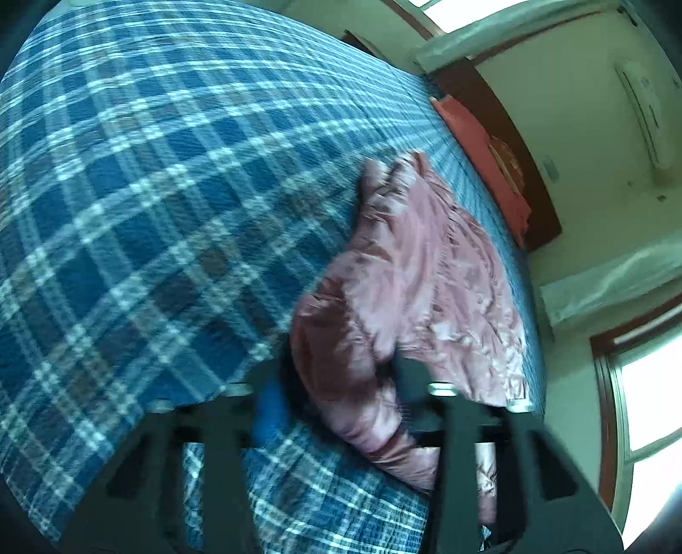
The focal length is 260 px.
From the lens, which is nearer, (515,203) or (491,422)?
(491,422)

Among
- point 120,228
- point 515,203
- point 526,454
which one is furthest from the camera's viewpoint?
point 515,203

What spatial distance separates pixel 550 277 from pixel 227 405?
7.594 ft

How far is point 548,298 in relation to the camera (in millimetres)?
1077

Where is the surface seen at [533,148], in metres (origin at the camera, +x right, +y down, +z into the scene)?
(1.567, -1.058, 1.526)

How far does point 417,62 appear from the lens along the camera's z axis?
1.52 meters

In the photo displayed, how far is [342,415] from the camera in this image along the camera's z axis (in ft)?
0.39

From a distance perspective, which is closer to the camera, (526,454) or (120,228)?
(526,454)

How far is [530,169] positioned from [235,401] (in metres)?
2.34

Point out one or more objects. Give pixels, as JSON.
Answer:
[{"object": "pink jacket", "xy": [409, 273]}]

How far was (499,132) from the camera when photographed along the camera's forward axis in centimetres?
153.3

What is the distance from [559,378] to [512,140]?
170.2 cm

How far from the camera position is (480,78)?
1358 millimetres

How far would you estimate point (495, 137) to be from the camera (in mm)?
1567

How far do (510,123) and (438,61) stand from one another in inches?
28.28

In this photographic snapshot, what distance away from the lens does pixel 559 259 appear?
5.445ft

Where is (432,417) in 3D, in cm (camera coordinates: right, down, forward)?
(2.8, 4.2, 6.9)

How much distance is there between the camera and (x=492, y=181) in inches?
51.89
